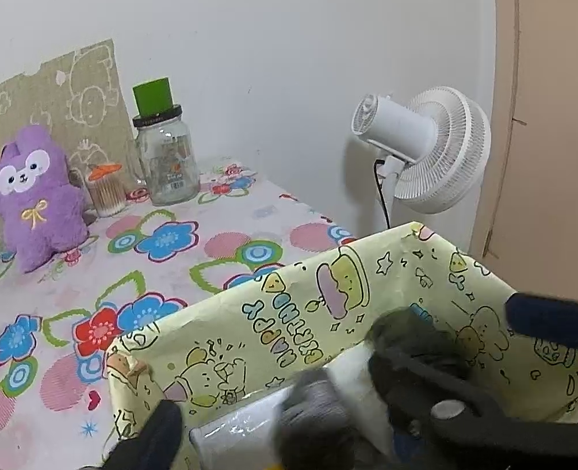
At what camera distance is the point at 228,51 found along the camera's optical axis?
1.938ft

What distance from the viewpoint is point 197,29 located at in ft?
1.787

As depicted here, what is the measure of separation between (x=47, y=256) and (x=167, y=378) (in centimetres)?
39.0

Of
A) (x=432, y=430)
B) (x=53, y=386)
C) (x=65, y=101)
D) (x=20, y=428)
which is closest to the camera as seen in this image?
(x=432, y=430)

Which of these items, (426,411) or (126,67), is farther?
(126,67)

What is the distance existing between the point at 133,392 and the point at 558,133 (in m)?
1.146

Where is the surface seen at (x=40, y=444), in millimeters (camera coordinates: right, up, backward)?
(-199, -151, -191)

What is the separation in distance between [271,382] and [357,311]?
0.226 ft

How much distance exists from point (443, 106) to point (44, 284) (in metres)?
0.765

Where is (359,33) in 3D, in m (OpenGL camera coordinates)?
(0.155, 0.466, -0.702)

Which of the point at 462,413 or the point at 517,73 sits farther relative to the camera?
the point at 517,73

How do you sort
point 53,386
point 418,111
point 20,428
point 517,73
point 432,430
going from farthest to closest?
1. point 517,73
2. point 418,111
3. point 53,386
4. point 20,428
5. point 432,430

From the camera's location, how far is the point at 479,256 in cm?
123.7

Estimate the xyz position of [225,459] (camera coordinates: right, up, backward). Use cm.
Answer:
(-3.8, -13.0, -17.5)

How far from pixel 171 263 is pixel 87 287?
0.347 ft

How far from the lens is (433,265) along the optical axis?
203 millimetres

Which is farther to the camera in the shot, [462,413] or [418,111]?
[418,111]

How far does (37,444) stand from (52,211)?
331 mm

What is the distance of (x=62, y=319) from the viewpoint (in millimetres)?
317

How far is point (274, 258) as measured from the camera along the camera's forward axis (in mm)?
366

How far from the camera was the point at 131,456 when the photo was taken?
0.071m

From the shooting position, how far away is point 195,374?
0.568 feet

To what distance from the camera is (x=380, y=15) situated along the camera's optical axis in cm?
70.1
